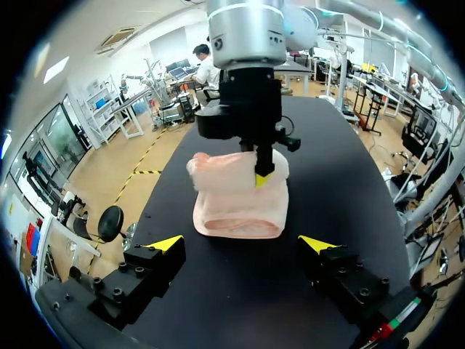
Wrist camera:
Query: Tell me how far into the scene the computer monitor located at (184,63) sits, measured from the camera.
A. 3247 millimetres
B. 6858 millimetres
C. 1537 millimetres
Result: A. 3247 millimetres
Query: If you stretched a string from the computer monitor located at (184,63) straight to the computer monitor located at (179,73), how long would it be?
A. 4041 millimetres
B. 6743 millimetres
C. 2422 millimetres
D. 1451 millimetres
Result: C. 2422 millimetres
